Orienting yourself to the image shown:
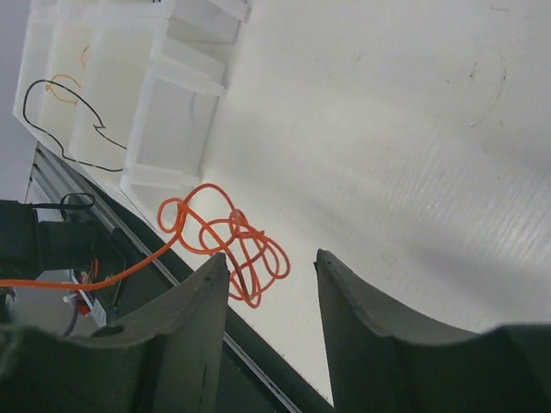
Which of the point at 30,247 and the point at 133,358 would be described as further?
the point at 30,247

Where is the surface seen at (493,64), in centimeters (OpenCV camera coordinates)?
(12.1, -7.9, 20.1)

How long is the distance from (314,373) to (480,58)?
0.231 meters

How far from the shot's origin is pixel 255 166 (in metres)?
0.312

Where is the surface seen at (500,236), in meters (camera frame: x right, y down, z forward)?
(0.121, 0.016, 0.192)

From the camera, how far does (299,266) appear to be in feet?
0.901

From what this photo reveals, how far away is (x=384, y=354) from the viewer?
0.060m

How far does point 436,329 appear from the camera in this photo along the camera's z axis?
7.0 centimetres

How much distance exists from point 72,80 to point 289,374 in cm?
44.8

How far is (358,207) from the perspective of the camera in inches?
9.72

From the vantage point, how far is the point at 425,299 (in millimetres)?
214

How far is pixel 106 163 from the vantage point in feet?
1.289

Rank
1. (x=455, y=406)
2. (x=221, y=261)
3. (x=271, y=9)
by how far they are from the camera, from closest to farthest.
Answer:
(x=455, y=406) → (x=221, y=261) → (x=271, y=9)

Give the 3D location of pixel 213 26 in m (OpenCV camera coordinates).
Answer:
(-0.055, -0.159, 0.321)

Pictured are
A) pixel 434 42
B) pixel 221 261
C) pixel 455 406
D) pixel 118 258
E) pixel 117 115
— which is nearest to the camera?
pixel 455 406

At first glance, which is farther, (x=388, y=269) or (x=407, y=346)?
(x=388, y=269)

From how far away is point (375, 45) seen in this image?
0.248 metres

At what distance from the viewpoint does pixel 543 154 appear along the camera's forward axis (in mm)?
183

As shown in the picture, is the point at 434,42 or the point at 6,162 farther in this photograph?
the point at 6,162

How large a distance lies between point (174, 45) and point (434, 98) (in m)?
0.202

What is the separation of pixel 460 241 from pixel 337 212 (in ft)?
0.271

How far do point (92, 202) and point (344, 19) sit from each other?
409 millimetres
